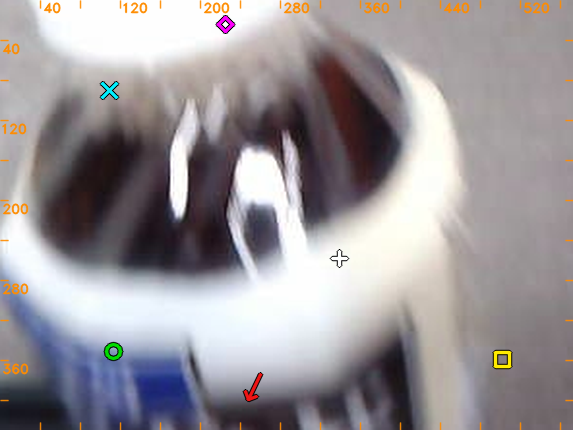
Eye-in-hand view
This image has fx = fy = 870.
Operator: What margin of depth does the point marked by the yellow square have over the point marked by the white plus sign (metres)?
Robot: 0.187 m.
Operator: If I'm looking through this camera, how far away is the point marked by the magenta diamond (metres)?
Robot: 0.108 m.
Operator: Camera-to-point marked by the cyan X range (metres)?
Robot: 0.109 m.
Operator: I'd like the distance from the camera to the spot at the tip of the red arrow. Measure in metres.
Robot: 0.108 m.
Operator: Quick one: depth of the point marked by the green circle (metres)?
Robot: 0.108 m.
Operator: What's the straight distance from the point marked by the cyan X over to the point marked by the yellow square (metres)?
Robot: 0.216 m.
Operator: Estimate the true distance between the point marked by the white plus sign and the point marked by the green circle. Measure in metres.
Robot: 0.030 m.
